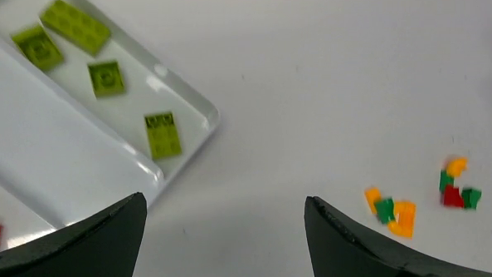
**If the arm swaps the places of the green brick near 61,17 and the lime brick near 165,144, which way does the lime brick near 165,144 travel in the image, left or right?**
Left

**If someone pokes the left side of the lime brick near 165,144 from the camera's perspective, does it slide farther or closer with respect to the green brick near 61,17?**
Farther

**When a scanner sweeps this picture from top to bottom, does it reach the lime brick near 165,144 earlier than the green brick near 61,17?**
No

